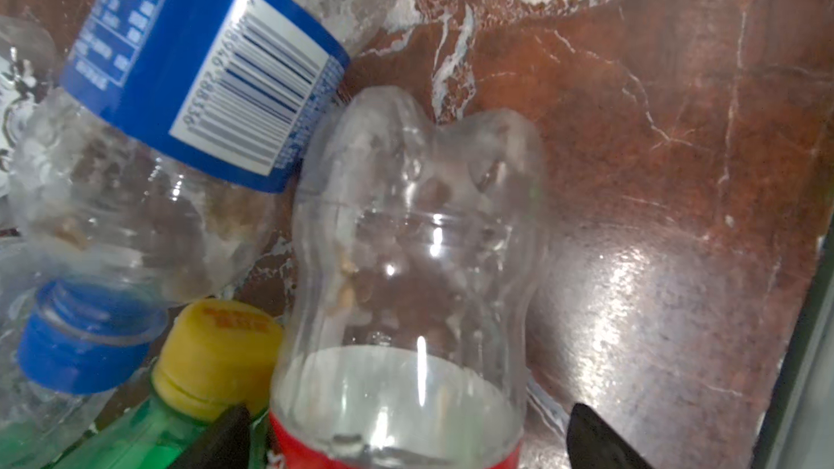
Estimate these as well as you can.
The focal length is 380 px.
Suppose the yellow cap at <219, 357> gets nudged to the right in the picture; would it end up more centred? Yes
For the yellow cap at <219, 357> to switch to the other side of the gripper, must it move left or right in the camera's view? Right
